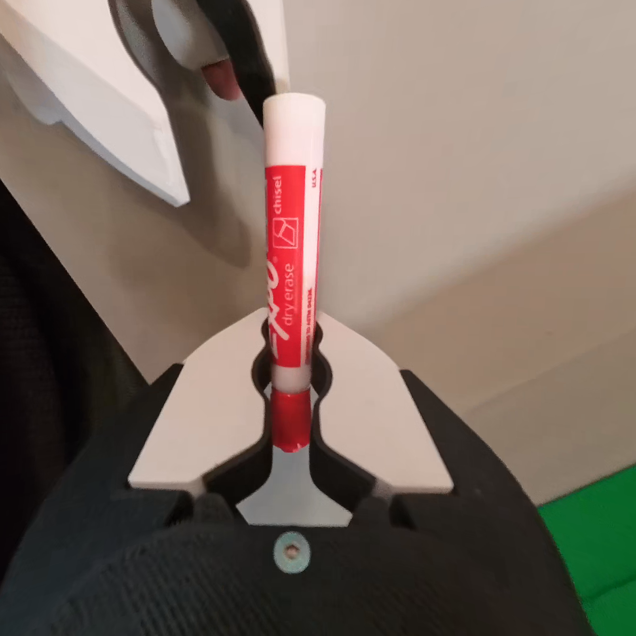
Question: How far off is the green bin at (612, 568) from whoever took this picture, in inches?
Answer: Close to 5.5 inches.

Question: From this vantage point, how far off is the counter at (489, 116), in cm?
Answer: Close to 16.1 centimeters.

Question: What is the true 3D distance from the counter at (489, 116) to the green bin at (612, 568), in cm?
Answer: It comes to 20.5 centimeters.

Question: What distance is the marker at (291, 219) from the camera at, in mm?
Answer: The camera is 99 millimeters from the marker at (291, 219).

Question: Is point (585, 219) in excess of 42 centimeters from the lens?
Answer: No.

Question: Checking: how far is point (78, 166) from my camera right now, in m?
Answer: The camera is 0.148 meters from point (78, 166).

